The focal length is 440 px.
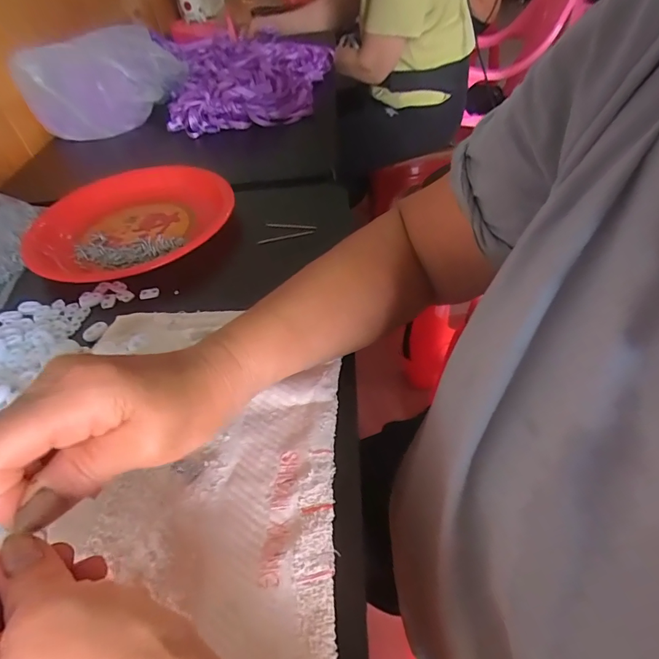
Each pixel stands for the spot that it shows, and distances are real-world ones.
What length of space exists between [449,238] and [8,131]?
71.2 cm

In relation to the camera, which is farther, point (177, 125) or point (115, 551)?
point (177, 125)

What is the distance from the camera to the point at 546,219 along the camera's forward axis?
22.3 centimetres

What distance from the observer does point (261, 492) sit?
271mm

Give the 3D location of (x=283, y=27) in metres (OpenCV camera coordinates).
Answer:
(-0.125, -0.822, 1.189)

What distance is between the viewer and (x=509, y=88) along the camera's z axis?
200.2 cm

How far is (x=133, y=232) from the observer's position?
1.663 feet

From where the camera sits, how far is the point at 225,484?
27.8 cm

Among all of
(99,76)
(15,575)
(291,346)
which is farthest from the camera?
(99,76)

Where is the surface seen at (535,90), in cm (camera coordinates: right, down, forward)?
(10.5, -12.2, 22.3)

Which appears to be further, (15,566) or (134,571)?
(134,571)

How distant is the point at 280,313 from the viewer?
0.28 meters

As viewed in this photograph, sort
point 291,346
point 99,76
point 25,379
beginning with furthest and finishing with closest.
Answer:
point 99,76, point 25,379, point 291,346

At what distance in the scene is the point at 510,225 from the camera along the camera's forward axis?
0.27 metres

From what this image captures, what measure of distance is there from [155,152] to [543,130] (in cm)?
68.9

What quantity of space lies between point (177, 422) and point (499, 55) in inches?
95.03

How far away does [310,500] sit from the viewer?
26.0cm

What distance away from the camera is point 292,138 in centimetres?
75.1

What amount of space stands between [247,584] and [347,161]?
1.05 m

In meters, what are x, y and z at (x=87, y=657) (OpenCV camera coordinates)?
(-0.076, 0.103, 0.137)

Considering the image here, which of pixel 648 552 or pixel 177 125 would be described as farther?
pixel 177 125

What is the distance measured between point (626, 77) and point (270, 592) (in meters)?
0.29

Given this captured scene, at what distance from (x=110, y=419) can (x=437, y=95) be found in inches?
47.82
